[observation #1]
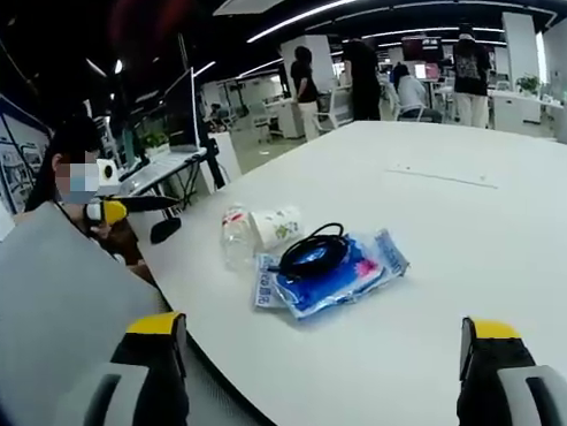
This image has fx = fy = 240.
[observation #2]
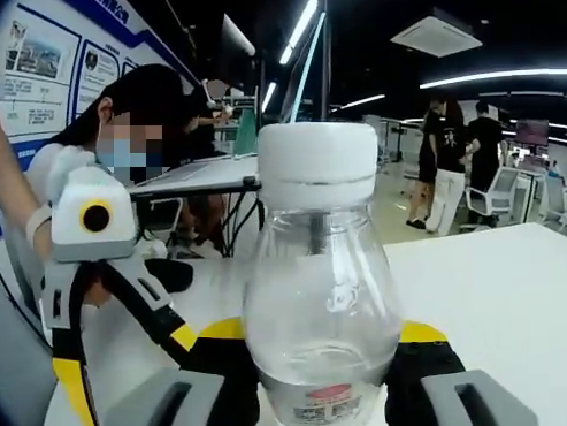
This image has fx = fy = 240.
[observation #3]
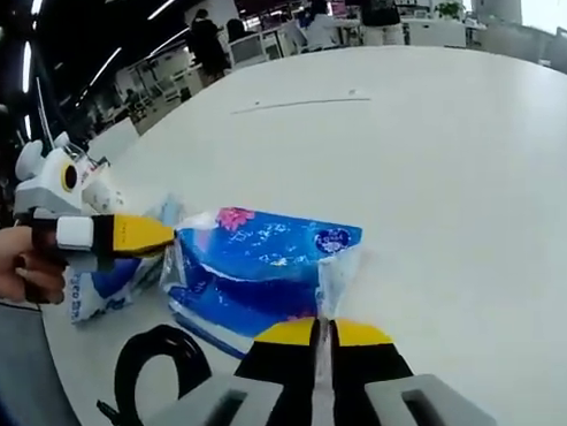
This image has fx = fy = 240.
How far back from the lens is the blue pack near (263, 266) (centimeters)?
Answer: 14.8cm
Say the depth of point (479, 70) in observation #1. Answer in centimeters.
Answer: 146.3cm
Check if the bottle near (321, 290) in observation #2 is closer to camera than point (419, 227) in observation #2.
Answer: yes
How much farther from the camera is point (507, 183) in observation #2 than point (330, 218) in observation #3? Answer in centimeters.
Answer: 156.4cm
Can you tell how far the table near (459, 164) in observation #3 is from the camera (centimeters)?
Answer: 18.5cm
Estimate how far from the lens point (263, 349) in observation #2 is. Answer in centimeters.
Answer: 6.3cm
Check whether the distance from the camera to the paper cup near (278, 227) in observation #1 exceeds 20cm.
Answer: yes
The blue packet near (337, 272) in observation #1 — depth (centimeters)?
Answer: 30.2cm
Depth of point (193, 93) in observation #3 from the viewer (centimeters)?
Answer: 380.3cm
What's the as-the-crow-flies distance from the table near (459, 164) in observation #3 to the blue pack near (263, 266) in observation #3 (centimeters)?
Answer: 20.0cm
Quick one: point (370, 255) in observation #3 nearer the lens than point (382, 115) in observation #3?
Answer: yes
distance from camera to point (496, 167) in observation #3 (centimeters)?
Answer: 16.5cm
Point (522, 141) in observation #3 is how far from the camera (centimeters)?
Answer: 17.4cm
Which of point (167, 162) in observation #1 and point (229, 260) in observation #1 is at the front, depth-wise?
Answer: point (229, 260) in observation #1
